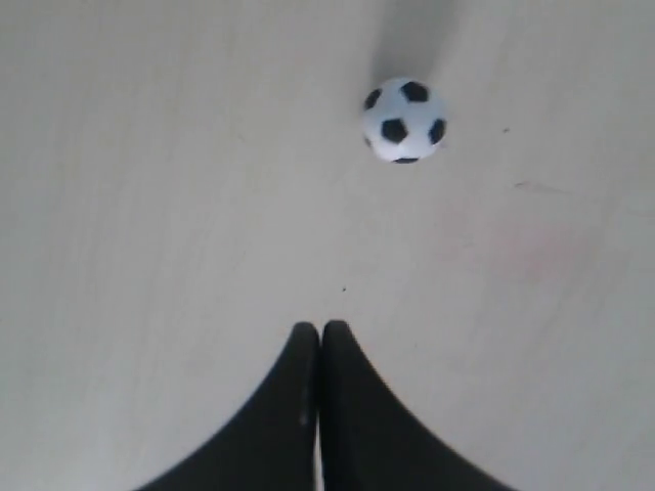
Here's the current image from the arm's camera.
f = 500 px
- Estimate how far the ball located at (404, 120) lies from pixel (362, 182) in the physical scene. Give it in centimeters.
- 5.0 centimeters.
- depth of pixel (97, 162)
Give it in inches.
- 8.1 inches.
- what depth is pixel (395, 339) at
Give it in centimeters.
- 28.0 centimeters.
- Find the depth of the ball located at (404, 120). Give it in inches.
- 7.7 inches.
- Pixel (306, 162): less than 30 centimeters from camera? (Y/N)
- Y.
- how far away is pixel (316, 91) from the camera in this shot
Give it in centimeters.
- 21.8 centimeters.
